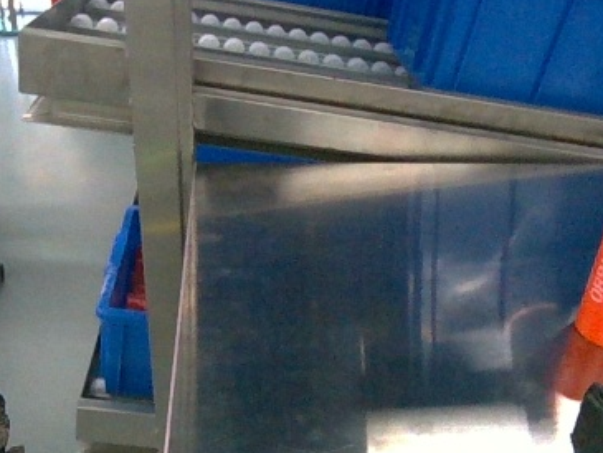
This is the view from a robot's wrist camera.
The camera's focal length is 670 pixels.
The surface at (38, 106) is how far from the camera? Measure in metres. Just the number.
0.753
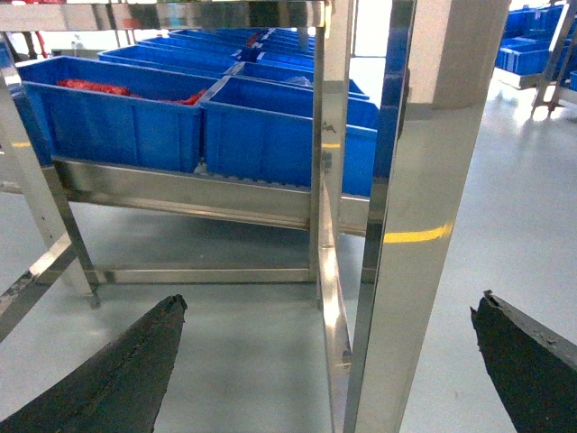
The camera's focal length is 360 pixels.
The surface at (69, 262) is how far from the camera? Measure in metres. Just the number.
0.777
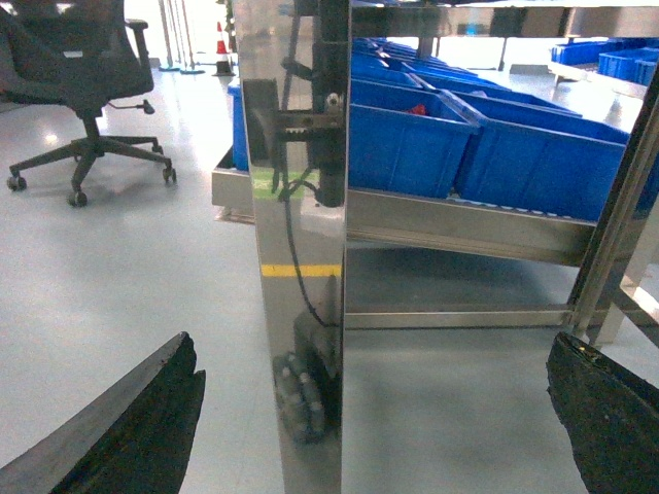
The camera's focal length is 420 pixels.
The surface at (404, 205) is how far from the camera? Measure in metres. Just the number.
0.822
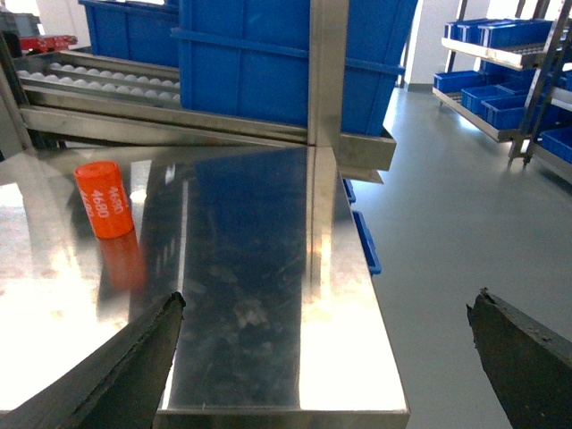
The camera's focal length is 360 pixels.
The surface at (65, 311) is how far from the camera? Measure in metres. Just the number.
0.325
